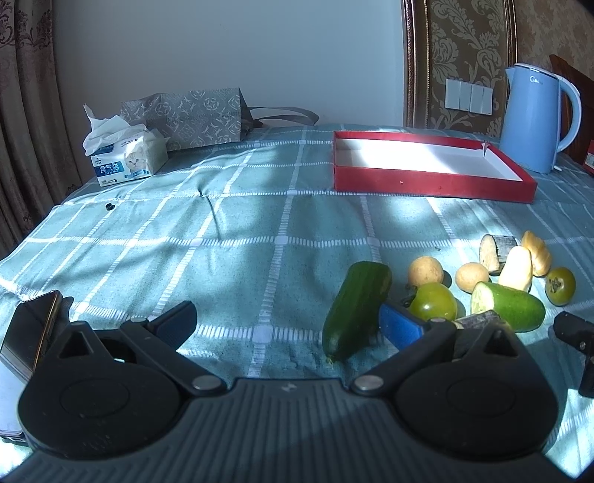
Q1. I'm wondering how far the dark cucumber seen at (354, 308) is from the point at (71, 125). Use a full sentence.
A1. The direct distance between the point at (71, 125) and the dark cucumber seen at (354, 308) works out to 124.8 centimeters.

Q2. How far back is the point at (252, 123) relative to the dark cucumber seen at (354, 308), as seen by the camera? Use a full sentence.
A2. Relative to the dark cucumber seen at (354, 308), the point at (252, 123) is further back by 46.8 centimeters.

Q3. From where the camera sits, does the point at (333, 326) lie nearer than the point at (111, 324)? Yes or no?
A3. yes

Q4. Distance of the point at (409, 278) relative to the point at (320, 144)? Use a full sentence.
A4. In the real scene, the point at (320, 144) and the point at (409, 278) are separated by 37.5 centimeters, point to point.

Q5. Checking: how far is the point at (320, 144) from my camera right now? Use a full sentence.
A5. The point at (320, 144) has a depth from the camera of 50.9 centimeters.

